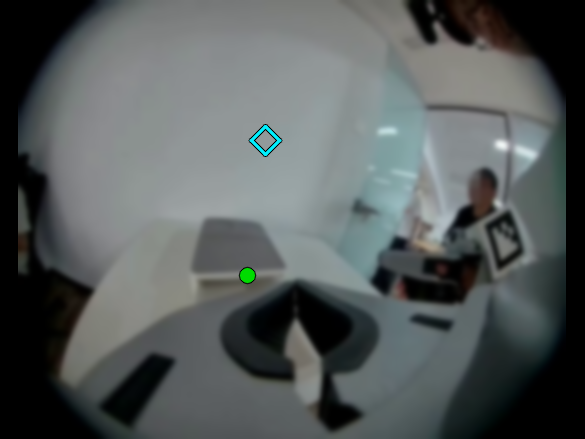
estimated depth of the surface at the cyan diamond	18.2 inches
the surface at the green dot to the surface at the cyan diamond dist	19.0 inches
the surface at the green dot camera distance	9.1 inches
